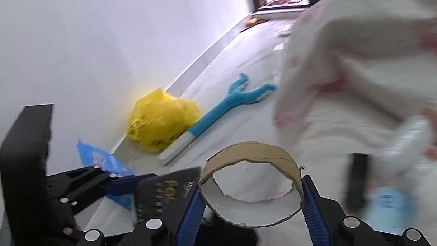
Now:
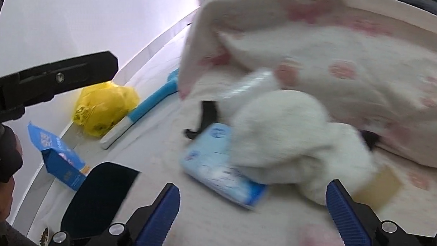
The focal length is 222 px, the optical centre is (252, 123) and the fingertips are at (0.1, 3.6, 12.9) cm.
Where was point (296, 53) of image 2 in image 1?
out of view
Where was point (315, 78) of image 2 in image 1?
out of view
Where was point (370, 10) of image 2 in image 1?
out of view
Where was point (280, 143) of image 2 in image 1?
out of view
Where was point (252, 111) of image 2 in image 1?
out of view
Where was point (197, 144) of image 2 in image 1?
[366, 216]
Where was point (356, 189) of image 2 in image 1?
out of view
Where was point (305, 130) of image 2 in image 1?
out of view
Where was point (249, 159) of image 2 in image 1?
out of view
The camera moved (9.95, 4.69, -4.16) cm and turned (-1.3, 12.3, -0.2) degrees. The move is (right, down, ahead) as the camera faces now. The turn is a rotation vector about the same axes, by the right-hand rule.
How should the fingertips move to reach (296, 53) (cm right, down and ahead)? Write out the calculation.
In image 1: out of view, so can't triangulate
Depth by eye ≈ 23.5 cm
Right of the camera ≈ 4.9 cm
Down from the camera ≈ -7.8 cm
Offset = (right, down, depth) − fingertips = (4.9, -7.8, 23.5) − (0.1, 3.6, 12.9) = (4.8, -11.4, 10.6) cm
Would closing now pinch that exact spot? no
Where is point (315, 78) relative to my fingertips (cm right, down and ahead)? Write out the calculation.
In image 1: out of view, so can't triangulate
Depth by eye ≈ 21.8 cm
Right of the camera ≈ 6.5 cm
Down from the camera ≈ -4.6 cm
Offset = (right, down, depth) − fingertips = (6.5, -4.6, 21.8) − (0.1, 3.6, 12.9) = (6.4, -8.2, 8.9) cm
Would closing now pinch that exact spot? no
